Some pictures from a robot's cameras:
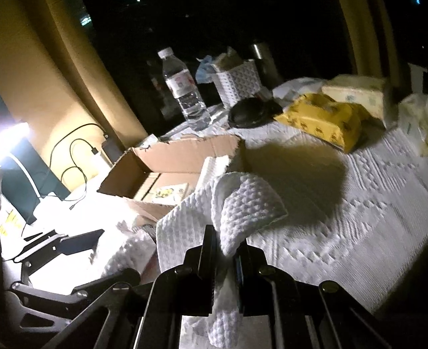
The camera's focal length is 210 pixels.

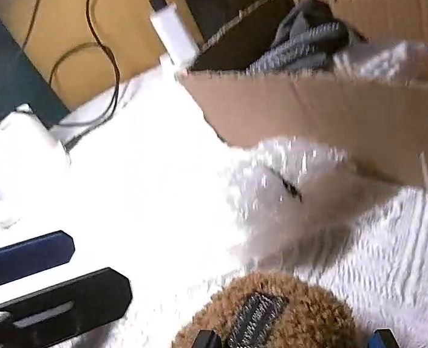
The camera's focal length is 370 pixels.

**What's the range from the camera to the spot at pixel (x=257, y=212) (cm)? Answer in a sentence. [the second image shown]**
In camera coordinates, the spot at pixel (x=257, y=212) has a depth of 16.0 centimetres.

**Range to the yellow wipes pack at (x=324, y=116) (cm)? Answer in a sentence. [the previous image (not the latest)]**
Relative to the camera, the yellow wipes pack at (x=324, y=116) sits at a depth of 26.7 centimetres.

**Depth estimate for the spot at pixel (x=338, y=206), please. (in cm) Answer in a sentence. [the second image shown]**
The distance between the lens and the spot at pixel (x=338, y=206) is 17.5 centimetres.

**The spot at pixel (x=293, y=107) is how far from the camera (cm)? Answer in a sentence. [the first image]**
The estimated depth of the spot at pixel (x=293, y=107) from the camera is 32.2 centimetres.

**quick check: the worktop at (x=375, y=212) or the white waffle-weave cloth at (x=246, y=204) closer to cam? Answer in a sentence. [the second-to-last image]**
Depth-wise, of the worktop at (x=375, y=212) and the white waffle-weave cloth at (x=246, y=204), the nearer is the white waffle-weave cloth.

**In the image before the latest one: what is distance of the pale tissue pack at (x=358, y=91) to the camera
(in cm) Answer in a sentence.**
The pale tissue pack at (x=358, y=91) sits 25.3 centimetres from the camera.

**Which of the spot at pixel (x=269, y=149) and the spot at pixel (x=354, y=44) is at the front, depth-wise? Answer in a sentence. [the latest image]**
Of the spot at pixel (x=269, y=149) and the spot at pixel (x=354, y=44), the shallower in depth is the spot at pixel (x=269, y=149).

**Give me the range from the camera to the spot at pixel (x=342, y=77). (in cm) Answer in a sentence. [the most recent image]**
From the look of it, the spot at pixel (x=342, y=77) is 13.5 centimetres from the camera.

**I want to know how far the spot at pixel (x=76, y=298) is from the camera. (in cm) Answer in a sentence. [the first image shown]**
The spot at pixel (x=76, y=298) appears at a camera distance of 9.1 centimetres.

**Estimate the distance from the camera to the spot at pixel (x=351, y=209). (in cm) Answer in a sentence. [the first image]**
From where the picture was taken, the spot at pixel (x=351, y=209) is about 19.6 centimetres away.

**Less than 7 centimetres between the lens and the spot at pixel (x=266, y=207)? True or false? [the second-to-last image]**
false

